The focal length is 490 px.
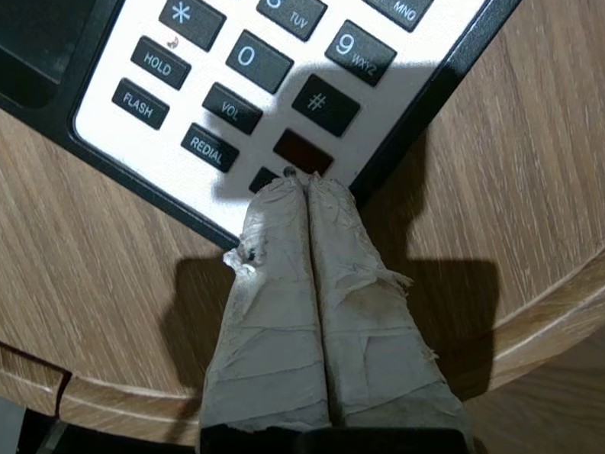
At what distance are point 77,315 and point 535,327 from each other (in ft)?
0.54

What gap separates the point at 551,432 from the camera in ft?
2.79

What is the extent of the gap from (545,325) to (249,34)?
138mm

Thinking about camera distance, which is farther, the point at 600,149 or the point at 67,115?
the point at 600,149

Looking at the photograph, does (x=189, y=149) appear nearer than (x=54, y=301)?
Yes

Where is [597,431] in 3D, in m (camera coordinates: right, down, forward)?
(0.485, 0.338, 0.851)

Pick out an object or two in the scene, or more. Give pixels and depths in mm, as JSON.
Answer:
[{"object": "keys", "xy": [260, 60], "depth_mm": 123}]

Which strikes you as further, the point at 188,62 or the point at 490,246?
the point at 490,246

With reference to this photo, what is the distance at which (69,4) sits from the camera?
4.97 inches

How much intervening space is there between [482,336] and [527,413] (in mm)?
803

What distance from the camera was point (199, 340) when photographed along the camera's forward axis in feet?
0.60

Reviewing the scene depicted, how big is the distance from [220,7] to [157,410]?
0.475 feet

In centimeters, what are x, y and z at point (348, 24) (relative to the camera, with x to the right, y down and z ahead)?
(1.1, -4.9, 12.0)

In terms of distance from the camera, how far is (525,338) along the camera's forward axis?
6.99 inches

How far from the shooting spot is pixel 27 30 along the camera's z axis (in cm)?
13.0

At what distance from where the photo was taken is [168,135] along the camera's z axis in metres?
0.13

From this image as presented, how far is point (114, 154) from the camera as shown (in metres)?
0.14

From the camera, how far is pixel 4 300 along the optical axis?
0.18 meters
